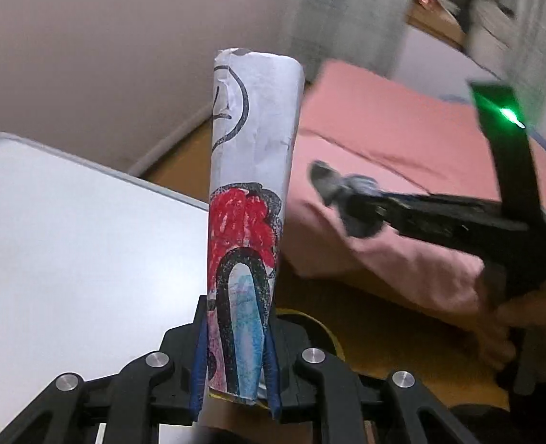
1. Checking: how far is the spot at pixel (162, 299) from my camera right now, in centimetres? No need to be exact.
18
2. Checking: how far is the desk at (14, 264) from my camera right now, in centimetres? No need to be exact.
16
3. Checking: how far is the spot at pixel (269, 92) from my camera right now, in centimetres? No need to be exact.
8
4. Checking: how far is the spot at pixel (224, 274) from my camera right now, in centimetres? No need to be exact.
9
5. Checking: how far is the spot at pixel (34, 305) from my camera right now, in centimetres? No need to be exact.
15
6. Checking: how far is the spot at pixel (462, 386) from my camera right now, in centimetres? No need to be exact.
84
